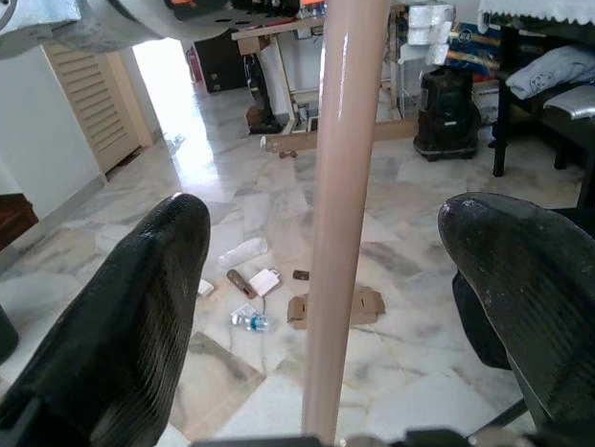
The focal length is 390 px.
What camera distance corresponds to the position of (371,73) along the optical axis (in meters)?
0.113

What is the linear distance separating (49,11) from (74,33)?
13 mm

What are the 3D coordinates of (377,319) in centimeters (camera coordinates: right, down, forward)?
(22.6, 27.4, 109.1)

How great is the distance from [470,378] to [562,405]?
968 mm

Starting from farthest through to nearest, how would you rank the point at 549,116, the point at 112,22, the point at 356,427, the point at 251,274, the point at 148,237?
1. the point at 251,274
2. the point at 549,116
3. the point at 356,427
4. the point at 112,22
5. the point at 148,237

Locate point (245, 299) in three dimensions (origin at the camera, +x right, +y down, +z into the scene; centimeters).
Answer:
(-16.8, 25.1, 126.3)

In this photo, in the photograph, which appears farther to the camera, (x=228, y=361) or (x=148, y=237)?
(x=228, y=361)

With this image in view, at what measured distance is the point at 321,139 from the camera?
0.124 m

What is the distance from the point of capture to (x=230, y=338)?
1.139 m

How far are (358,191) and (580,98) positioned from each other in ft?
3.819

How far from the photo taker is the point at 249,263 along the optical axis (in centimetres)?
141.9

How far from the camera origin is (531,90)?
118.0cm

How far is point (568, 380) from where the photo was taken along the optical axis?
6.3 centimetres

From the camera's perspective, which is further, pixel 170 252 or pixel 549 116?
pixel 549 116

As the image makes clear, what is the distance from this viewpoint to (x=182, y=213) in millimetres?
85

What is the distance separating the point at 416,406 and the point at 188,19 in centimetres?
92.3

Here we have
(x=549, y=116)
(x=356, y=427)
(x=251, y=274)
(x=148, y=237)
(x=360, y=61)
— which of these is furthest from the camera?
(x=251, y=274)

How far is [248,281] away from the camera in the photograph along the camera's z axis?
1.334m

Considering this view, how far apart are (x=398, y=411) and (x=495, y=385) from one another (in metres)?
0.234

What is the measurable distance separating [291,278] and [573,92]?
0.971 metres

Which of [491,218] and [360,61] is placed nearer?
[491,218]

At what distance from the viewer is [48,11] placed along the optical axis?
16.6 cm

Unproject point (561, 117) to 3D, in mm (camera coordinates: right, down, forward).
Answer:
(700, -280, 1010)
